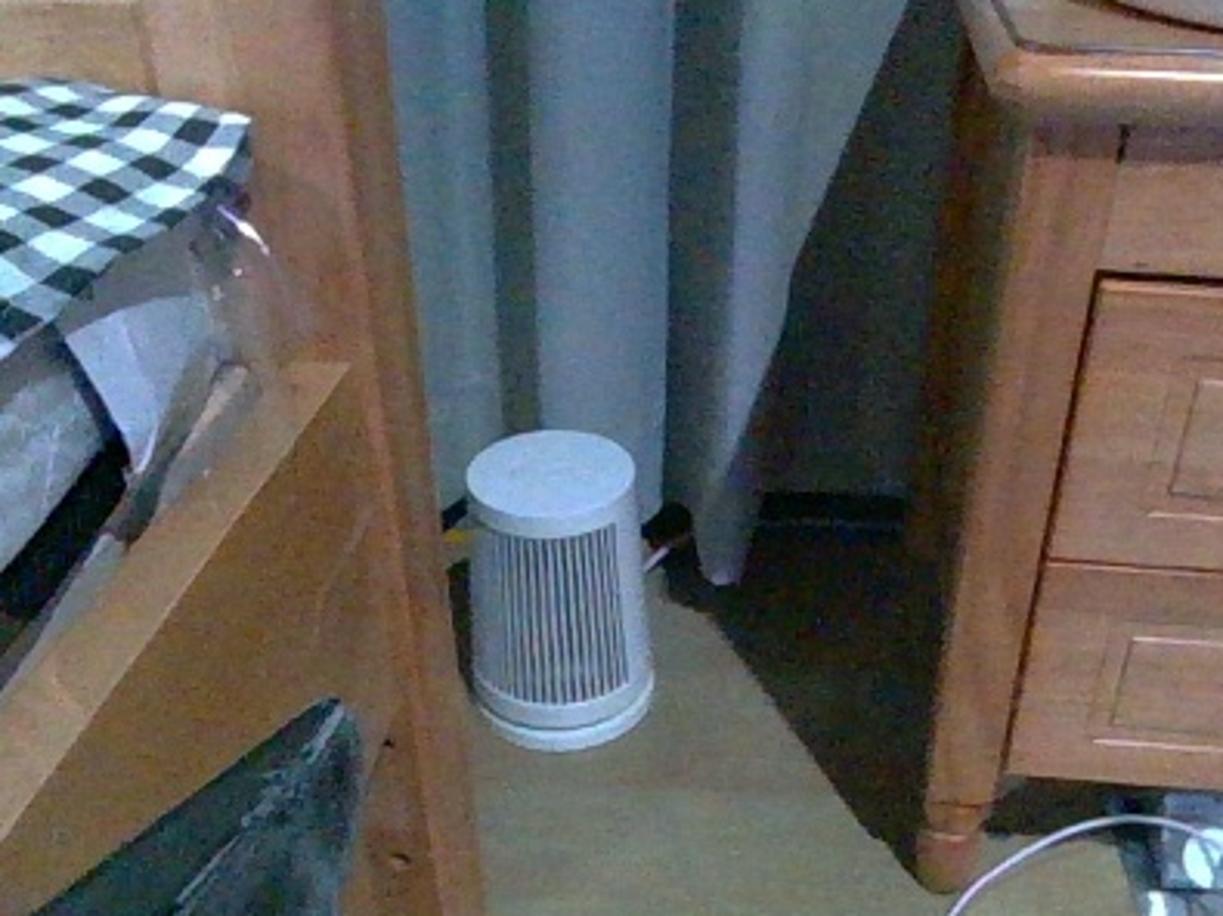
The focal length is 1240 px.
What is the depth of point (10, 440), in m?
0.325
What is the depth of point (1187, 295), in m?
0.535
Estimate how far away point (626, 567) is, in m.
0.841
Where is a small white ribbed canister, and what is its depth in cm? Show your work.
Position in the image: (561, 589)
Edge pixels: (554, 430), (566, 749)
Span in pixels = √((566 − 554)² + (749 − 430)²) = 319 px
Real span ≈ 22.2 cm
Depth = focal length × real span / span in pixels = 1240 × 22.2 / 319 = 86.3 cm
